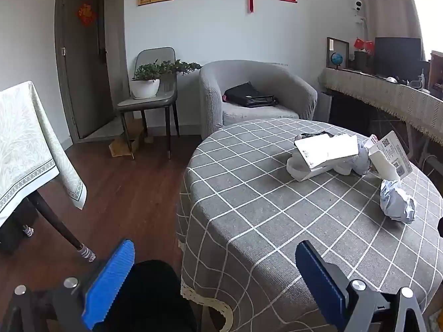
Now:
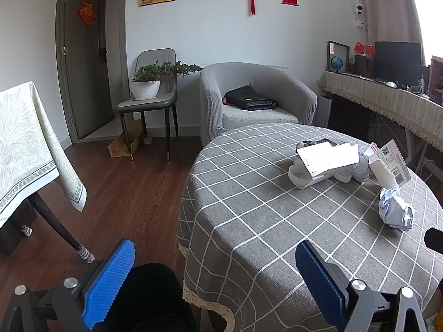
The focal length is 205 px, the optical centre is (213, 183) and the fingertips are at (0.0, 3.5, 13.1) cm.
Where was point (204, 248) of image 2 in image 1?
[200, 241]
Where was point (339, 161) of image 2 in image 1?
[338, 153]
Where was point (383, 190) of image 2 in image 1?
[384, 181]
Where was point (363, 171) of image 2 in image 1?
[363, 163]
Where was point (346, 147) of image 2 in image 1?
[344, 137]
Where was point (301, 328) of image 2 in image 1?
[300, 324]
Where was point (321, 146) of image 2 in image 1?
[319, 138]
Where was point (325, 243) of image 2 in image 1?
[325, 235]
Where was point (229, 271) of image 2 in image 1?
[226, 265]
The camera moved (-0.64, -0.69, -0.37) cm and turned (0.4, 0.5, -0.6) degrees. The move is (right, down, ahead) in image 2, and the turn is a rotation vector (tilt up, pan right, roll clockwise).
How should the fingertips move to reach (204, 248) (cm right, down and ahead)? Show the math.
Match in image 1: (200, 241)
Lens distortion: small
With the camera's turn undone = (200, 241) rotated by (-0.4, -0.5, 0.6) degrees = (198, 242)
Shift in x = 198 - 204 = -6 px, too small to triangulate
Estimated depth ≈ 21.2 cm
Right of the camera ≈ -0.9 cm
Down from the camera ≈ 7.0 cm
Offset = (right, down, depth) - fingertips = (-0.9, 7.0, 21.2) - (0.0, 3.5, 13.1) = (-0.9, 3.5, 8.1) cm
Would the fingertips close on that exact spot? no
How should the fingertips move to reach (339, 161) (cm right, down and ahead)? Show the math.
Match in image 1: (338, 153)
Lens distortion: too large to triangulate
Estimated depth ≈ 21.3 cm
Right of the camera ≈ 15.3 cm
Down from the camera ≈ -2.6 cm
Offset = (right, down, depth) - fingertips = (15.3, -2.6, 21.3) - (0.0, 3.5, 13.1) = (15.3, -6.1, 8.2) cm
Would the fingertips close on that exact spot? no
